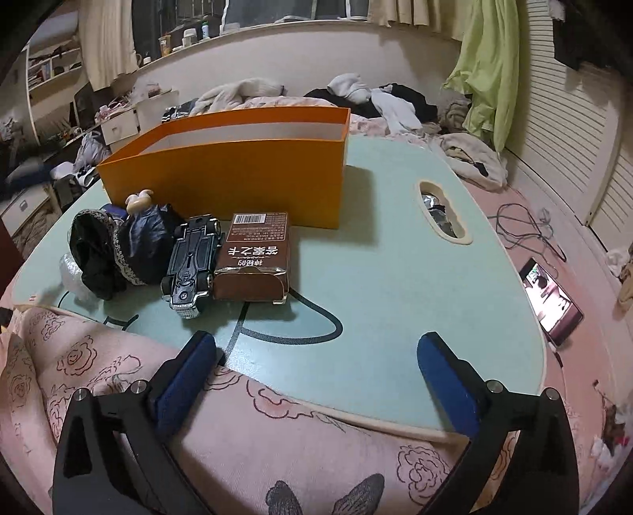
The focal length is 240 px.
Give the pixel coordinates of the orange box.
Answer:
[237,174]

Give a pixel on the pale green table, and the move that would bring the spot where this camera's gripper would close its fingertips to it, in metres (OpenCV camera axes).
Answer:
(395, 258), offset (0.053, -0.042, 0.028)

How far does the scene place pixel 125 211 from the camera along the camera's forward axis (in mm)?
172

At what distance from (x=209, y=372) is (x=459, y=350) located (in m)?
0.13

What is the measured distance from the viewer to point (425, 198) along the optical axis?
22.5cm

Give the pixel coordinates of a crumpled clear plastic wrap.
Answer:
(69,273)

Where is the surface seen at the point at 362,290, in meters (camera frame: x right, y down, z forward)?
(0.027, 0.014, 0.138)

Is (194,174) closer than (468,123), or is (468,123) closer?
(194,174)

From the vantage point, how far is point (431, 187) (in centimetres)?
23.5

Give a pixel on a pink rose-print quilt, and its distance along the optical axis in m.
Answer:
(277, 448), 0.071 m

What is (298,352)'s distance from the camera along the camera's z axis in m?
0.11

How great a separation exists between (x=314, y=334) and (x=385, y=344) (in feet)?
0.12

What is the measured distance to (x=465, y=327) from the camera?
0.12 meters

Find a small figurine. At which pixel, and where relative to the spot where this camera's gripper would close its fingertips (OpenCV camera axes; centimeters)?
[138,198], offset (-13.8, -8.9, 1.8)

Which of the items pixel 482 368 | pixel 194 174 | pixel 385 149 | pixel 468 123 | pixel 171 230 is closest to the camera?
pixel 482 368

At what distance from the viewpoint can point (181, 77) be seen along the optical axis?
106.0cm

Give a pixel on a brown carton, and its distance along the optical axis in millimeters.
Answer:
[255,254], 128 millimeters

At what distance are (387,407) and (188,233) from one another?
0.14 m

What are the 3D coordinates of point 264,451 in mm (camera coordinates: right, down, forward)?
(-18, 68, 69)

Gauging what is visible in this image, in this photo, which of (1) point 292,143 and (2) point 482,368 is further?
(1) point 292,143

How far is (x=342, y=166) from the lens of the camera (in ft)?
0.46

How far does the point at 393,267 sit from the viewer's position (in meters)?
0.15

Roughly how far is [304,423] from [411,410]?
48 millimetres
